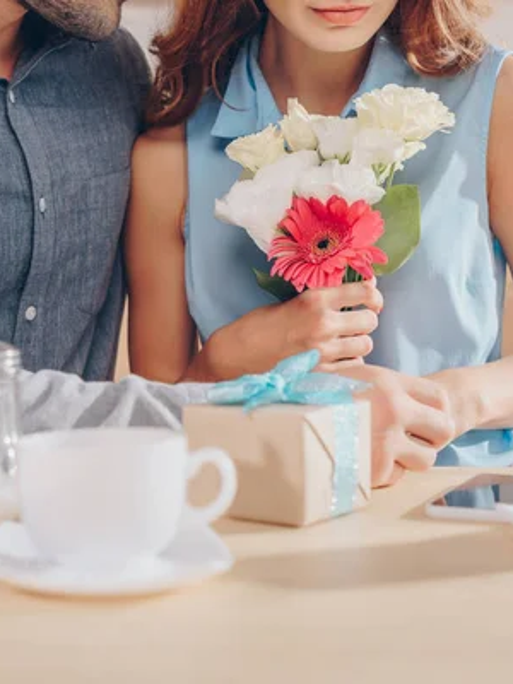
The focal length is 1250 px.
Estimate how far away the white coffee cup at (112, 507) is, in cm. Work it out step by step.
Edges: (19, 501), (235, 494)
Real size ≈ 13.0 cm
Size in pixels = √((235 − 19)² + (501 − 494)²) = 216 px
Distance = focal length × real size ÷ size in pixels = 1250 × 13.0 ÷ 216 = 75.2 cm
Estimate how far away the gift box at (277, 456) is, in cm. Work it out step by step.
Edges: (189, 445), (370, 442)
Real size ≈ 13.4 cm
Size in pixels = √((370 − 189)² + (445 − 442)²) = 181 px
Distance = focal length × real size ÷ size in pixels = 1250 × 13.4 ÷ 181 = 92.5 cm
